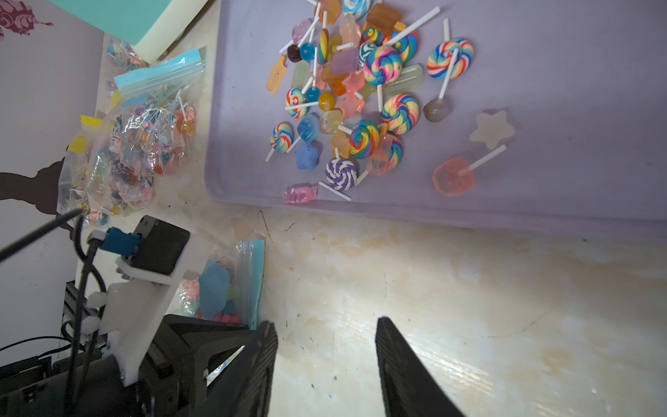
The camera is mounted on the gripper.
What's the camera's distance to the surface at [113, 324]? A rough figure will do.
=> 6 inches
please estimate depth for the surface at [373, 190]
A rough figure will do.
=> 7 inches
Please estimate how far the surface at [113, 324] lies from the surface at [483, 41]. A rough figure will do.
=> 12 inches
